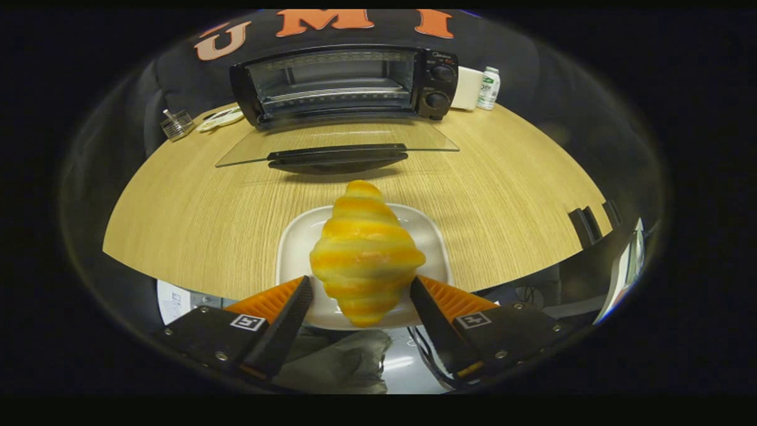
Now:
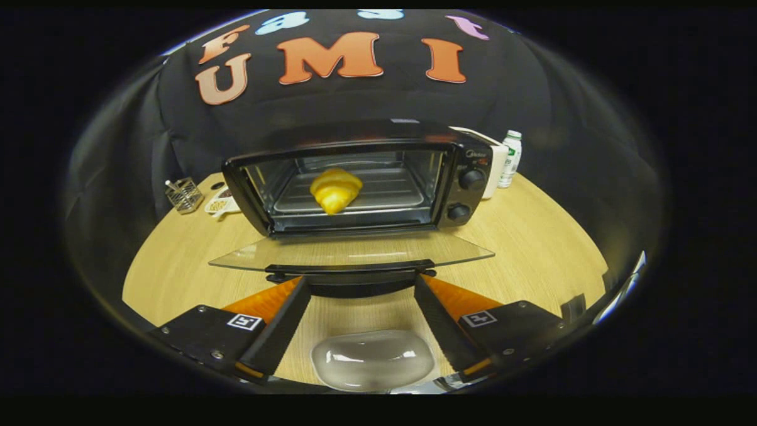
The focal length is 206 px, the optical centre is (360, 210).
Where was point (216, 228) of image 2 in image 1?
[206, 141]
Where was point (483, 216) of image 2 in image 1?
[463, 122]
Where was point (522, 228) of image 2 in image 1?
[503, 137]
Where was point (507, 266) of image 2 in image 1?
[487, 156]
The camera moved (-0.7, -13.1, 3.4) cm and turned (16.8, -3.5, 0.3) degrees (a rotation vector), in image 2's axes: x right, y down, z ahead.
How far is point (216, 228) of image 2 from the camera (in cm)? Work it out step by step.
Same point in image 1: (206, 141)
Lens distortion: too large to triangulate
Depth by eye ≈ 42.0 cm
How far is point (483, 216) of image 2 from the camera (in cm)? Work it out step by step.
Same point in image 1: (463, 122)
Lens distortion: too large to triangulate
Depth by eye ≈ 40.0 cm
